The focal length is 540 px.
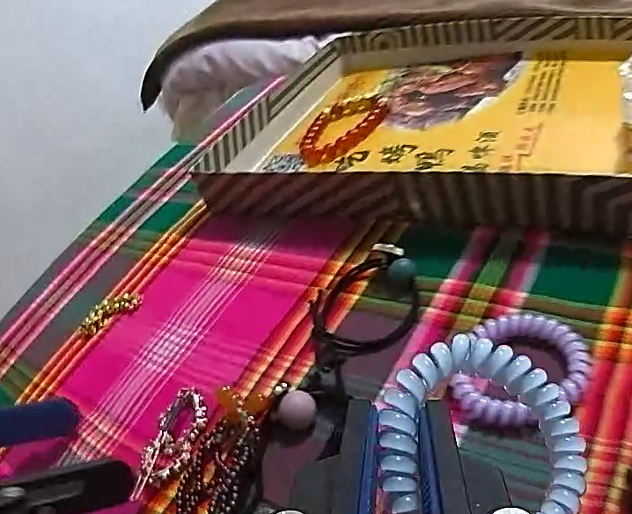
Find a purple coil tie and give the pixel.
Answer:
(543, 328)

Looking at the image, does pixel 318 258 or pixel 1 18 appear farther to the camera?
pixel 1 18

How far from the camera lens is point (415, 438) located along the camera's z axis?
0.115 metres

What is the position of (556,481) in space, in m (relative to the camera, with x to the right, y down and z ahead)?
(0.054, 0.052, 0.107)

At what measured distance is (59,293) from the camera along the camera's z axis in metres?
0.365

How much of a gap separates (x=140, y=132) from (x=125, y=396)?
56.28 inches

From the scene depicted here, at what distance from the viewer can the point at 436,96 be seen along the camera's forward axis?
0.385 m

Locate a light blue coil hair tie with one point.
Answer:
(467, 422)

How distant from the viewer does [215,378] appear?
0.247 metres

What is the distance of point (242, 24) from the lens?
79.8 centimetres

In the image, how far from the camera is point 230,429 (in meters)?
0.214

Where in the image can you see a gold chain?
[113, 312]

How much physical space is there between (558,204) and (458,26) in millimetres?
257

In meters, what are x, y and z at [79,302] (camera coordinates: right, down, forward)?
(-0.162, 0.029, 0.343)

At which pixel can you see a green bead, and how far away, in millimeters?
(402, 272), 246 millimeters

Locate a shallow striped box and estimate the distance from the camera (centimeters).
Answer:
(485, 207), 25.4 centimeters

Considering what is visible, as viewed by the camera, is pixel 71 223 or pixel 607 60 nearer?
pixel 607 60

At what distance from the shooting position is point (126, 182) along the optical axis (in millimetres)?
1532

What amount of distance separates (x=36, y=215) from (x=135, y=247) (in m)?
1.144

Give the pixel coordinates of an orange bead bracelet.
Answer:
(344, 129)

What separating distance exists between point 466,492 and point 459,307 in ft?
0.497

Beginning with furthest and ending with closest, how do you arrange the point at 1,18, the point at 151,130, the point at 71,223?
the point at 151,130
the point at 71,223
the point at 1,18

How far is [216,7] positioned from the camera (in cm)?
87.5
